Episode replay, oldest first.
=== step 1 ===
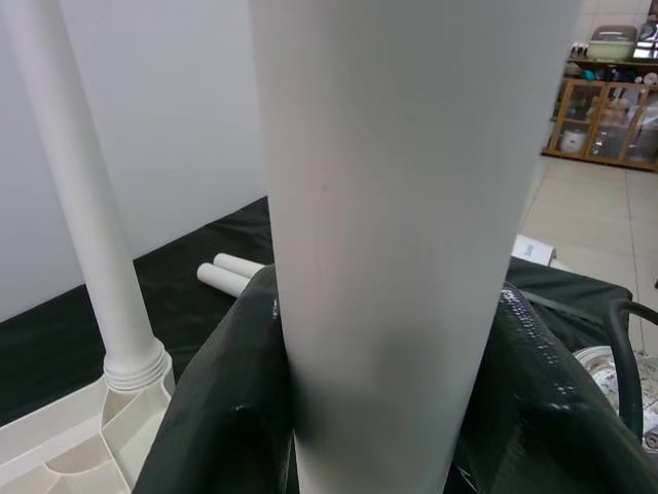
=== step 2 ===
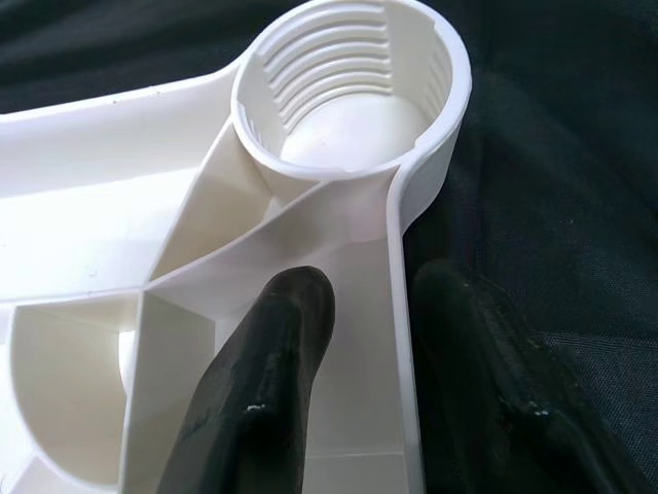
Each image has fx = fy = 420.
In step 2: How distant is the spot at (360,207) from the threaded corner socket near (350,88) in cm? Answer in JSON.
{"result_cm": 5}
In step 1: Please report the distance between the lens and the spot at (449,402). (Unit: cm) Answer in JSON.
{"result_cm": 6}
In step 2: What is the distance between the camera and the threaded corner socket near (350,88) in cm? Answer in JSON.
{"result_cm": 14}
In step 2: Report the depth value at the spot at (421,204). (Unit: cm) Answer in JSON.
{"result_cm": 12}
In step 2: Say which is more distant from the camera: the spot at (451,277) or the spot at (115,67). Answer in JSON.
{"result": "spot at (115,67)"}
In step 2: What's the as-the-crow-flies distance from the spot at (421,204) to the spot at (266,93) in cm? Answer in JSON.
{"result_cm": 6}
